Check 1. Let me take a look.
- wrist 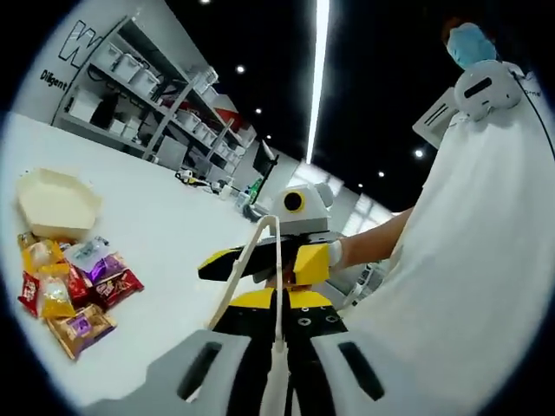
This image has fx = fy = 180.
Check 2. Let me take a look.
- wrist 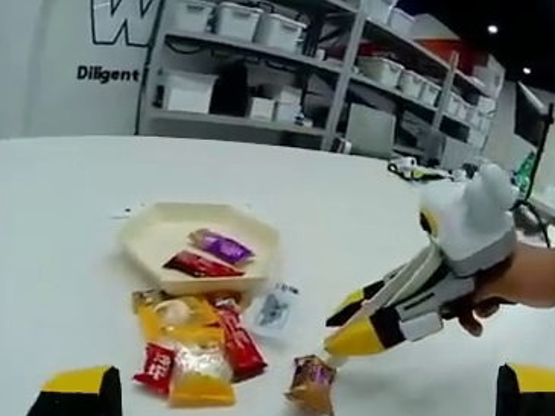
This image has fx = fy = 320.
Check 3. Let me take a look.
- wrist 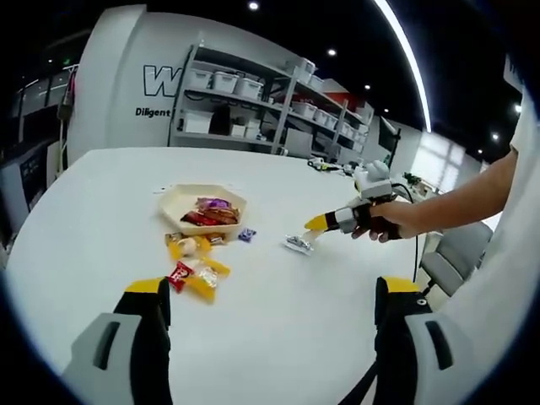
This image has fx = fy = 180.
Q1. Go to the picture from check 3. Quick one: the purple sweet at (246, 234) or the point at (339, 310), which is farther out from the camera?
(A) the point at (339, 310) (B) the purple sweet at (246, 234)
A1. (B)

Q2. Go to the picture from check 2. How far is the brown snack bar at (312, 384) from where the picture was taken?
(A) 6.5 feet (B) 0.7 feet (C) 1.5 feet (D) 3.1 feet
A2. (B)

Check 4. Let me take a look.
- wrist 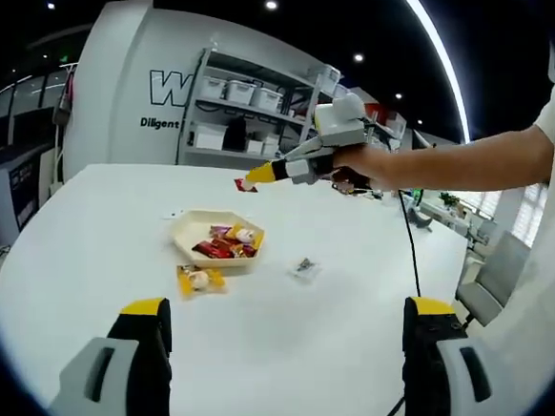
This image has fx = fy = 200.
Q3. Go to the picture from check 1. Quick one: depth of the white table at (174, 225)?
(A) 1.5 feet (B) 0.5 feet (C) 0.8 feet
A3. (A)

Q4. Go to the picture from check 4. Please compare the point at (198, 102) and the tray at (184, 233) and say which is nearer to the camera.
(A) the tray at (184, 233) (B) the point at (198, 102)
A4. (A)

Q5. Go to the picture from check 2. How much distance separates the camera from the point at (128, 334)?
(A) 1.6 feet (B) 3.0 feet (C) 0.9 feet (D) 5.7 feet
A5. (C)

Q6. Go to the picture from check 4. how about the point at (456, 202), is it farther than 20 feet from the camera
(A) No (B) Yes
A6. (A)

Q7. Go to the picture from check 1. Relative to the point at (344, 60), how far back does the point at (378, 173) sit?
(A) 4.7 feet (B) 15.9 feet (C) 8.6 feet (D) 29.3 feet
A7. (C)

